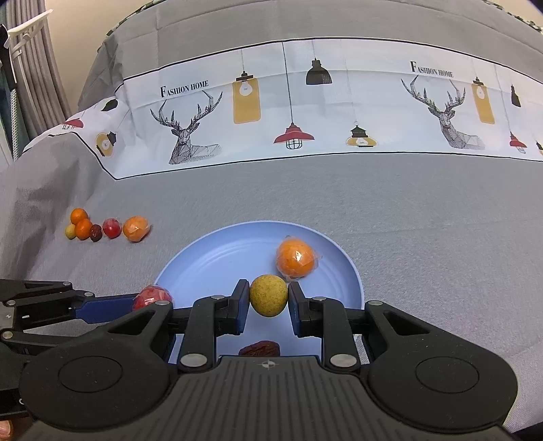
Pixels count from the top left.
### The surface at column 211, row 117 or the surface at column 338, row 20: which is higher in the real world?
The one that's higher is the surface at column 338, row 20.

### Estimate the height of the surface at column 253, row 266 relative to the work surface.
The surface at column 253, row 266 is 0 millimeters above the work surface.

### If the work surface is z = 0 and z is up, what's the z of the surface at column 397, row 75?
The surface at column 397, row 75 is 135 millimeters above the work surface.

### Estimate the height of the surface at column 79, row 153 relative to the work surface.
The surface at column 79, row 153 is 112 millimeters above the work surface.

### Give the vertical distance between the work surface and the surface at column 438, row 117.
The surface at column 438, row 117 is 50 millimeters above the work surface.

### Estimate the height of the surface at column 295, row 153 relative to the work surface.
The surface at column 295, row 153 is 0 millimeters above the work surface.

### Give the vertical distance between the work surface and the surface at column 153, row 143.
Measured up from the work surface, the surface at column 153, row 143 is at 37 millimeters.

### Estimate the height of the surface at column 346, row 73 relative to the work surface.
Measured up from the work surface, the surface at column 346, row 73 is at 135 millimeters.

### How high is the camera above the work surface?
The lens's height over the work surface is 208 millimeters.

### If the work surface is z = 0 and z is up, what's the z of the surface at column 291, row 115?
Relative to the work surface, the height of the surface at column 291, row 115 is 50 millimeters.

